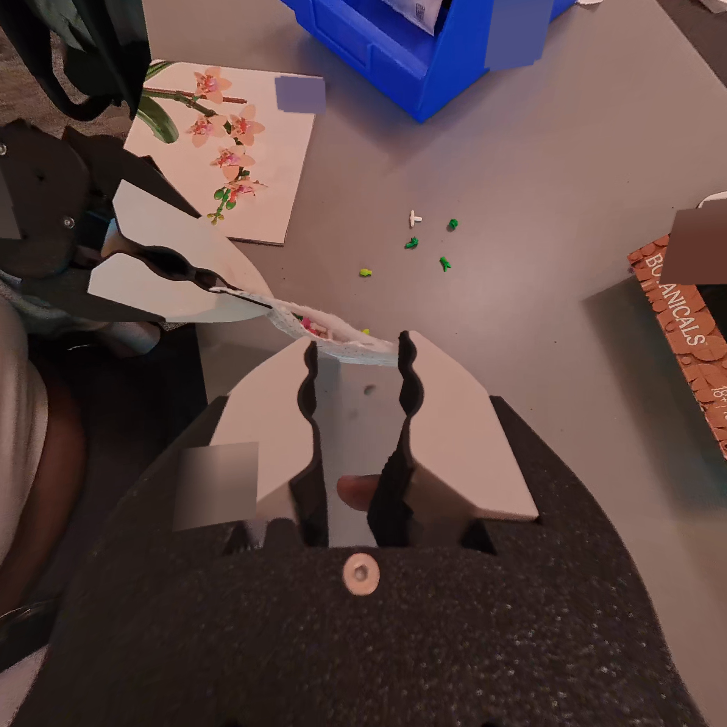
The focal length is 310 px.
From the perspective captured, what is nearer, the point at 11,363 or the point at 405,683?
the point at 405,683

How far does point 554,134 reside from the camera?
298 mm

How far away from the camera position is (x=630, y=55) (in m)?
0.324

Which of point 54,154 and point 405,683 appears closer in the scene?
point 405,683

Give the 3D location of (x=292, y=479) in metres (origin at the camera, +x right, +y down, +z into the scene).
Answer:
(-0.016, 0.026, 0.068)

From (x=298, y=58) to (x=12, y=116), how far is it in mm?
1778

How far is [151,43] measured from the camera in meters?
0.330

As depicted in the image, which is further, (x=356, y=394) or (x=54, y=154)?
(x=356, y=394)

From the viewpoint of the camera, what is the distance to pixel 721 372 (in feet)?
0.617

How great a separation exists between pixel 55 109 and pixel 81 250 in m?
1.841

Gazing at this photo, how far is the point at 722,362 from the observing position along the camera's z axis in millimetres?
187

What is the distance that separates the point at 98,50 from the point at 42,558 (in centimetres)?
92.6

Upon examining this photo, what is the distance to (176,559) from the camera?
5.4 cm

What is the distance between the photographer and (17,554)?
0.213m

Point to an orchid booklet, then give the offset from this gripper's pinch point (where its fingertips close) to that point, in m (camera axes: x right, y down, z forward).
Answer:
(220, 157), offset (-0.134, -0.185, 0.147)

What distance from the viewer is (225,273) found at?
16.7 centimetres

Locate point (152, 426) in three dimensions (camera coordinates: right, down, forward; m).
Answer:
(-0.213, 0.064, 0.308)

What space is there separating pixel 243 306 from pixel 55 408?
21.6 cm

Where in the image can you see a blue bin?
[393,59]
